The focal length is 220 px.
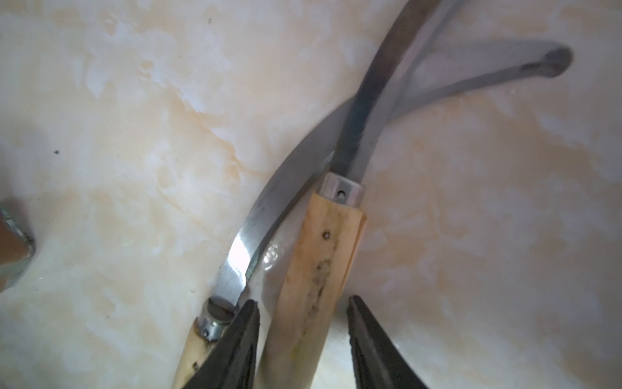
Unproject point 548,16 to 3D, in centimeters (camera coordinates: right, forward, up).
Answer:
(8.6, 7.6, 5.6)

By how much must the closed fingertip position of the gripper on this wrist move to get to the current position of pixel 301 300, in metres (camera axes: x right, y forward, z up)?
(-0.002, -0.019, 0.014)

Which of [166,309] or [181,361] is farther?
[166,309]

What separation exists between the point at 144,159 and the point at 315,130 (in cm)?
8.7

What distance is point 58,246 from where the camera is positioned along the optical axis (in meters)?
0.123

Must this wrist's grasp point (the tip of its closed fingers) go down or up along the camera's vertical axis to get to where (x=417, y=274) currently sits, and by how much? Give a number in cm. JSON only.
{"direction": "up", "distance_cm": 1.8}

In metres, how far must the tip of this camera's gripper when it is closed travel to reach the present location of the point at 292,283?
0.025

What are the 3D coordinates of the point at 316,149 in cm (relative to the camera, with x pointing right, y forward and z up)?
(0.5, 9.0, 1.5)

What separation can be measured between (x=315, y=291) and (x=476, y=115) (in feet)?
0.279

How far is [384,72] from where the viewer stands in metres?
0.079

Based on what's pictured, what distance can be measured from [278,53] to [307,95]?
21 millimetres

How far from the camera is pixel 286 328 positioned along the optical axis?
78 mm

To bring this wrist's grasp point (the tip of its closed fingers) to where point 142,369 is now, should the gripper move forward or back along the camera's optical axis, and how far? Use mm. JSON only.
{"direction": "forward", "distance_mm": 22}

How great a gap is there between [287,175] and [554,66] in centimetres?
10.3

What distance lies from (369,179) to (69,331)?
0.605 feet

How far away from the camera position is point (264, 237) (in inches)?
3.74

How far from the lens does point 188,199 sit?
106mm

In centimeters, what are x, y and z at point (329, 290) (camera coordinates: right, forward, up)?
(0.9, 7.6, -3.3)

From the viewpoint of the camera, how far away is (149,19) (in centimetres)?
10.4

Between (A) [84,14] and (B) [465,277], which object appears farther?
(A) [84,14]

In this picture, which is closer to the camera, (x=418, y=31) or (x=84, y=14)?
(x=418, y=31)

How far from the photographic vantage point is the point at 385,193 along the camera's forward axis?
0.293ft

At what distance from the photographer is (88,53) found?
0.111 meters

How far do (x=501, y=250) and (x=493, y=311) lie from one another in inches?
0.90

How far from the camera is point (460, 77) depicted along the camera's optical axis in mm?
81
